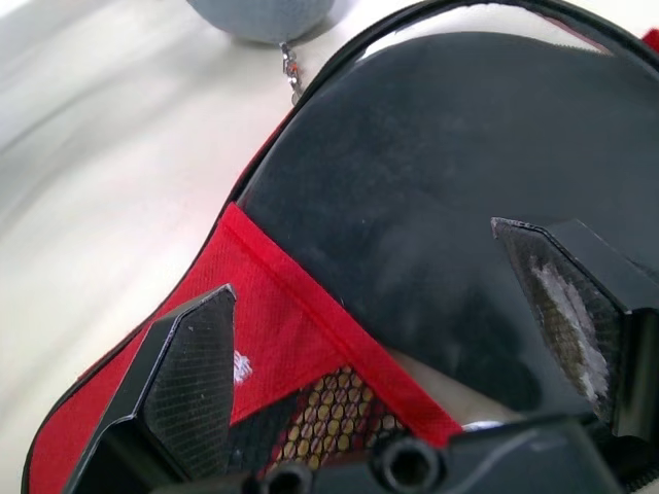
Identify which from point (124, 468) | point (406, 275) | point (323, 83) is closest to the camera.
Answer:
point (124, 468)

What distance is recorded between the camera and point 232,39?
0.228 m

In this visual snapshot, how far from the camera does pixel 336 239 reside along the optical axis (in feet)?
0.451

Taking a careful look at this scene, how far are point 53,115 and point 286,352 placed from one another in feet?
0.615

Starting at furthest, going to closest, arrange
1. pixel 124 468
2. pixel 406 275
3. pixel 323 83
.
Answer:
pixel 323 83
pixel 406 275
pixel 124 468

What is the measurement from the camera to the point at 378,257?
0.133 metres

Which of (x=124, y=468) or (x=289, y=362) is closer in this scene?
(x=124, y=468)

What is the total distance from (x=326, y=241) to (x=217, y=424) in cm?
7.2

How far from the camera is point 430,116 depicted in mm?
150

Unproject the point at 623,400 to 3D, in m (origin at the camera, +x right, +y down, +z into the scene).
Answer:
(0.048, 0.025, 0.064)

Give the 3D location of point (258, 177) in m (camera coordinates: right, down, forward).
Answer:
(-0.025, -0.027, 0.157)

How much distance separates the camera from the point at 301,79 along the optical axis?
0.206 metres

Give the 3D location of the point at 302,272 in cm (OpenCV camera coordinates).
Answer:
(-0.8, 0.9, 14.7)

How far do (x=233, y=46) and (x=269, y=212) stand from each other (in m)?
0.127

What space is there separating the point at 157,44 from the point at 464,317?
0.737ft

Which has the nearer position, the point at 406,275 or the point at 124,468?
the point at 124,468

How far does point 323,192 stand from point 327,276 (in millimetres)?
30

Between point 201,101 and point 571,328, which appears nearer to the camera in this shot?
point 571,328

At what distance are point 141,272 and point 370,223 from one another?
10.6cm

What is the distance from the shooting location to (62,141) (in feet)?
0.682

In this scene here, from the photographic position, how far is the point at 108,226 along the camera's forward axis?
18.7 cm

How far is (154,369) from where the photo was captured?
6.9 centimetres

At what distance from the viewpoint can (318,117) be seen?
0.521ft
